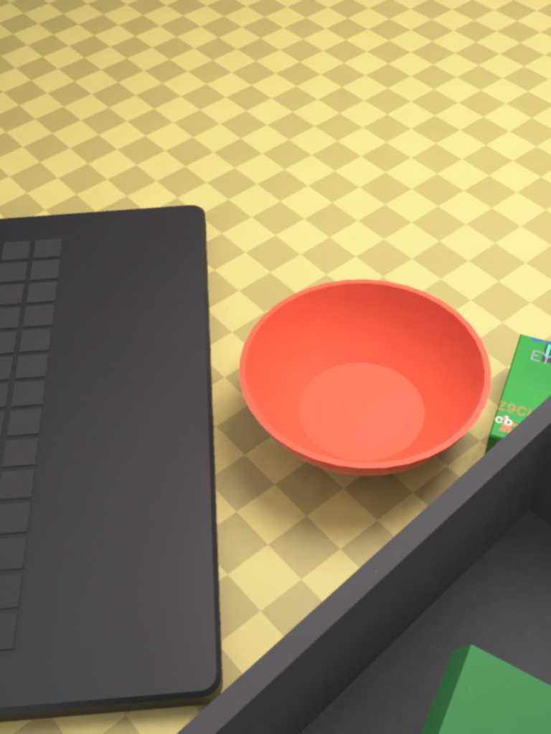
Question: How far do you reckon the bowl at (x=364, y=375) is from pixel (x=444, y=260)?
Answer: 10.8 centimeters

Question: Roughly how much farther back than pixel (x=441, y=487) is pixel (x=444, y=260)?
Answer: 10.7 centimeters

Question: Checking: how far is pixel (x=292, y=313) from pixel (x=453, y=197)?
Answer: 17.2 centimeters

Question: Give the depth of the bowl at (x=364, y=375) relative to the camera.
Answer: 49.6 centimeters

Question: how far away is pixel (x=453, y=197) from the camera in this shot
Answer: 59.9 centimeters

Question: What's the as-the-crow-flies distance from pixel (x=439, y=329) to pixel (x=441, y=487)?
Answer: 8.5 centimeters

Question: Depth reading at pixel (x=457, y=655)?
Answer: 34.6 centimeters

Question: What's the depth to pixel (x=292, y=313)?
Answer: 49.0 centimeters

